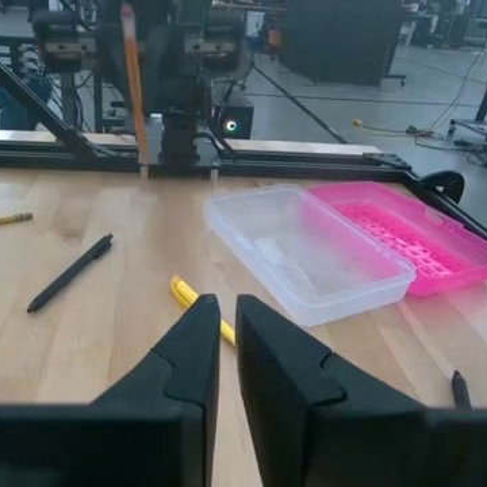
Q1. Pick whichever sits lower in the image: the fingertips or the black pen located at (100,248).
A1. The fingertips

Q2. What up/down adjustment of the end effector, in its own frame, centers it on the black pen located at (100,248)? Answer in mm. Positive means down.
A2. 118

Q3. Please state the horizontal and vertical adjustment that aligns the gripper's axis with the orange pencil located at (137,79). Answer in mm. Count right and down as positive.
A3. (-54, -53)

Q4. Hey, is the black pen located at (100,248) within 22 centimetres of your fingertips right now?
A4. No

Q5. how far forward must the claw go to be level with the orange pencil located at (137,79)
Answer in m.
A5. 0.296

